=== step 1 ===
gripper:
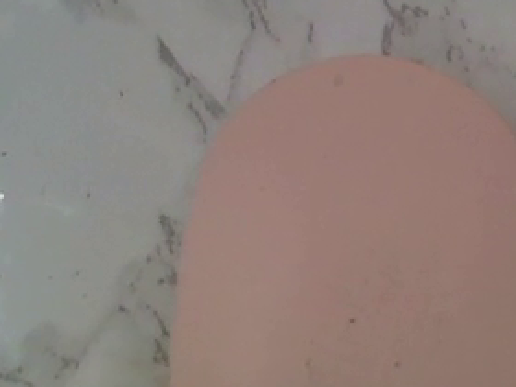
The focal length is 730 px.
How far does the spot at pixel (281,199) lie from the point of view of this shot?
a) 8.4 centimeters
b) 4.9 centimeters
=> a)
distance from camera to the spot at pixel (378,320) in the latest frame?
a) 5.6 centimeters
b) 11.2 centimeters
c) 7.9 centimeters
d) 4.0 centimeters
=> c)
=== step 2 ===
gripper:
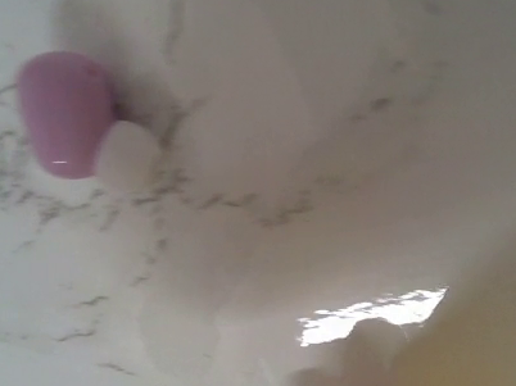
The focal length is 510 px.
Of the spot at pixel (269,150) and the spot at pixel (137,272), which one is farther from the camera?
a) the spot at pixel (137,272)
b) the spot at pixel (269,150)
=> a)
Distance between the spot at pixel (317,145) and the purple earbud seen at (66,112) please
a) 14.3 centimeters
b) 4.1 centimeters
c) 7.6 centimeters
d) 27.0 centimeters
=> b)
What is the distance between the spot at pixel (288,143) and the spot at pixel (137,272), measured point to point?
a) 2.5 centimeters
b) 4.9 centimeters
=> b)
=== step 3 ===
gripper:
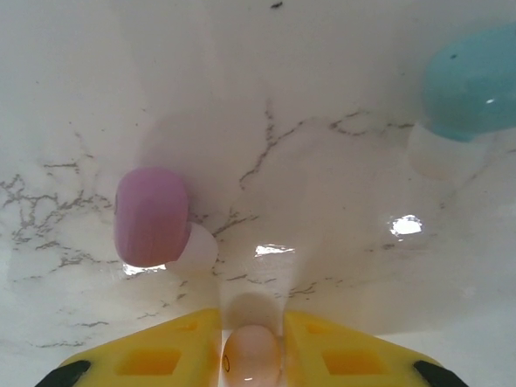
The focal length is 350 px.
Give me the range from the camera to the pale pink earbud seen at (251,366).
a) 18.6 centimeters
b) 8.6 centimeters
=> b)
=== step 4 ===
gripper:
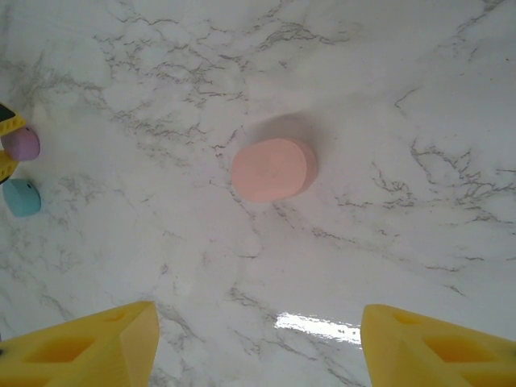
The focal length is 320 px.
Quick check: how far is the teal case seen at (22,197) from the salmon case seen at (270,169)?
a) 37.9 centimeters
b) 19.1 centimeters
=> a)
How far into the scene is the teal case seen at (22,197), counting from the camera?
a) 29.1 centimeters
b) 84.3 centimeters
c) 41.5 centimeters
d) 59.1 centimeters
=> c)
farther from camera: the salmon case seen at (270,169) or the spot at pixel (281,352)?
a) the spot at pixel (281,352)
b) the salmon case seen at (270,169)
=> a)
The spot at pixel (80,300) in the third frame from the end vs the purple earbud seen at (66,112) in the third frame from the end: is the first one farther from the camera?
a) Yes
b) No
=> a)
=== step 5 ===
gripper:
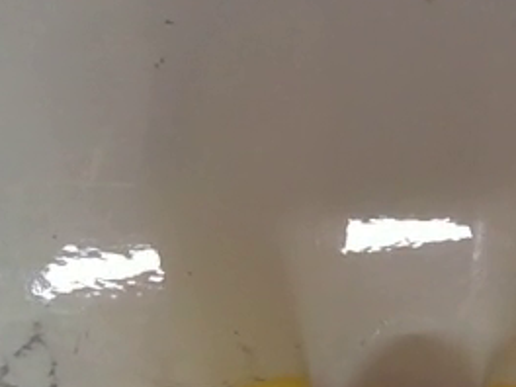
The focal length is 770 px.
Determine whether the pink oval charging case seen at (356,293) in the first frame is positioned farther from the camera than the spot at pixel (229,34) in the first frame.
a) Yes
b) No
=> b)
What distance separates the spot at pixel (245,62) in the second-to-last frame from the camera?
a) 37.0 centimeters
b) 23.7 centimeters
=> b)
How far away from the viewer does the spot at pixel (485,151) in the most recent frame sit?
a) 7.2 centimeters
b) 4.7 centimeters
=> a)
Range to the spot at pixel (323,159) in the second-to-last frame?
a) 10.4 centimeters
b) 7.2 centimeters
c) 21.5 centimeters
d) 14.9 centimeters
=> c)
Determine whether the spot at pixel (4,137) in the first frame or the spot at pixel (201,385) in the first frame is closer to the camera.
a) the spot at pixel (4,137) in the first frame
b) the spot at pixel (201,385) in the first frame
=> b)
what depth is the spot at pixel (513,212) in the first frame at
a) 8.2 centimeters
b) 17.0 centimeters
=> a)
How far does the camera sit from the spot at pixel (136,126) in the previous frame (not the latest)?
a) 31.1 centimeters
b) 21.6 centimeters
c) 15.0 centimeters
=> a)
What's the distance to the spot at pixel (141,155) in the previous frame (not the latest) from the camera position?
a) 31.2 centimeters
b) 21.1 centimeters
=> a)
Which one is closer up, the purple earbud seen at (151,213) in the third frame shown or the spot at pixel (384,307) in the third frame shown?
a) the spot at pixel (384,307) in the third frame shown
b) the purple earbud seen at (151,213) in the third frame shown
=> b)
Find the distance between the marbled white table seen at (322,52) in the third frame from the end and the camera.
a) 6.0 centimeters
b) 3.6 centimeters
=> a)
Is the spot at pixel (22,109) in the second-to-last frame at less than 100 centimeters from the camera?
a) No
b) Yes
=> b)
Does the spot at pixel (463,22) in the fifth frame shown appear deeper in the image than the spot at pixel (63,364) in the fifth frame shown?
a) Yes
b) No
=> b)
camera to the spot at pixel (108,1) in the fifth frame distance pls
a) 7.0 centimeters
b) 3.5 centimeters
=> a)
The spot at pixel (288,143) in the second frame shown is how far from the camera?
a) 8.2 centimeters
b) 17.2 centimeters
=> a)
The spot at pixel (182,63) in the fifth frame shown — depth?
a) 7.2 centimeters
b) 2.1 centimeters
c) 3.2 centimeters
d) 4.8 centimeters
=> a)
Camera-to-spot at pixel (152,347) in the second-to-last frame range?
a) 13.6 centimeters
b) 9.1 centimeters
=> b)
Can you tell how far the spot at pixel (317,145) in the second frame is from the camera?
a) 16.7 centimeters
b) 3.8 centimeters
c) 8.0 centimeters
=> c)
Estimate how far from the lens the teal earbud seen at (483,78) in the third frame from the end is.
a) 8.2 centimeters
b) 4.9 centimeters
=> b)
